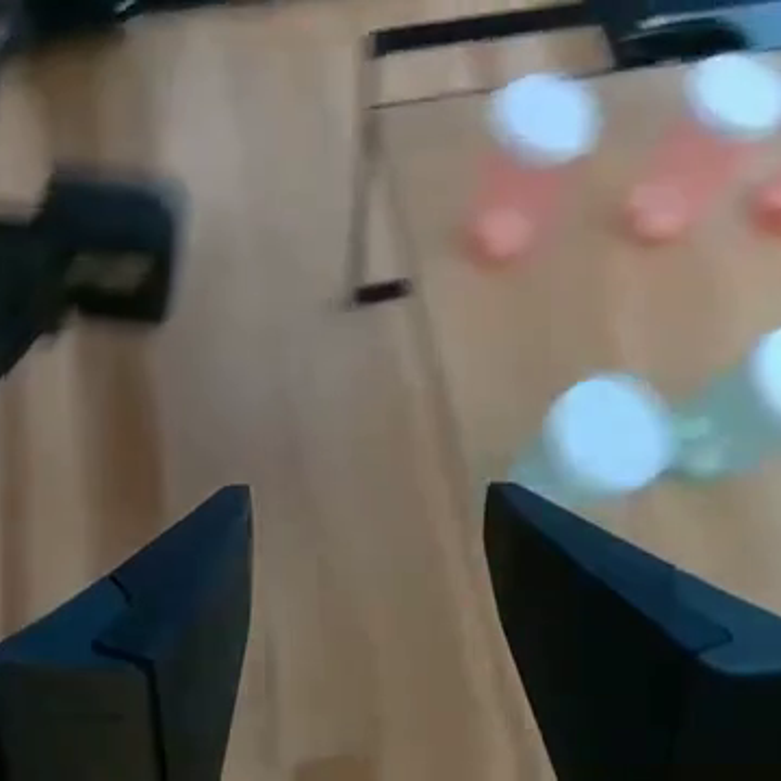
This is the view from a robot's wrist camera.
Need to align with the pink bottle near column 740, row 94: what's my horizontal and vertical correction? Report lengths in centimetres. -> right: 10.5 and up: 6.5
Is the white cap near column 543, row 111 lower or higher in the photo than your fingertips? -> higher
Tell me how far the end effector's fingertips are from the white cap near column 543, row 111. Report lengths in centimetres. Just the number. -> 13.3
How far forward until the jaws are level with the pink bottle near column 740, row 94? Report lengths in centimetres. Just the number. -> 11.0
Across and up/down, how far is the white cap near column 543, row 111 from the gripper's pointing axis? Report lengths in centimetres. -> right: 5.1 and up: 6.0
